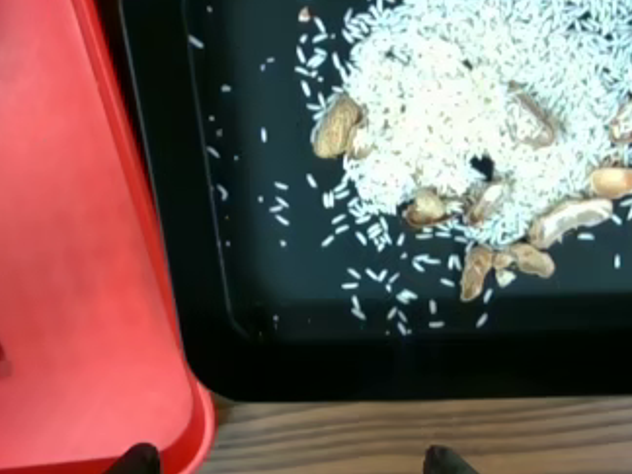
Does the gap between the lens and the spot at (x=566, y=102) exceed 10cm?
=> yes
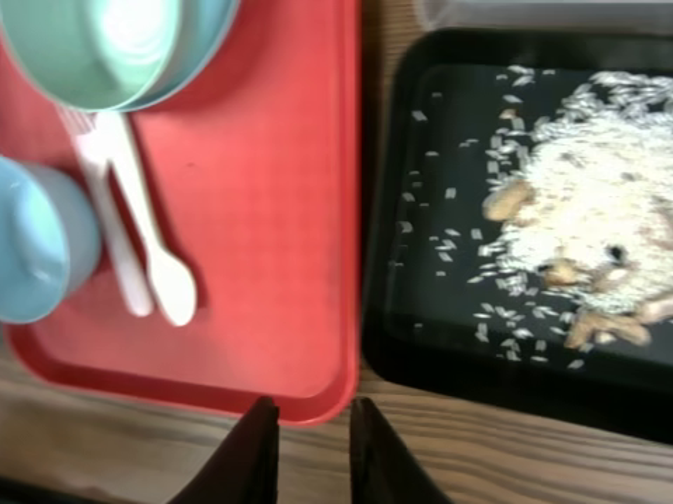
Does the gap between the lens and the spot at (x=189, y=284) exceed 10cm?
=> yes
